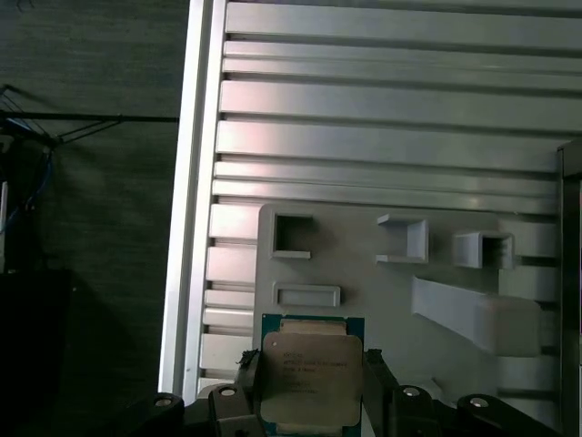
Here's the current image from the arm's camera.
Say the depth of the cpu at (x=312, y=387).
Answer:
Approximately 15.1 cm.
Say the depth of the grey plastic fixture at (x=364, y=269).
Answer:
Approximately 32.4 cm.
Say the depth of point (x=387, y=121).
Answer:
Approximately 34.0 cm.
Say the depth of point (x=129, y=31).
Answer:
Approximately 125.5 cm.
